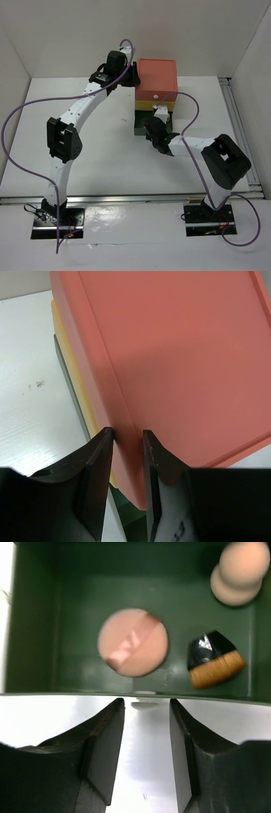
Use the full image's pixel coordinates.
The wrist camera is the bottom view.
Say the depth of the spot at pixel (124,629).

178 millimetres

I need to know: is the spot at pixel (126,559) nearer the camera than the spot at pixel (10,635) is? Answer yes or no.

No

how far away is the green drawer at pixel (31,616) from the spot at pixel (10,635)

27 millimetres

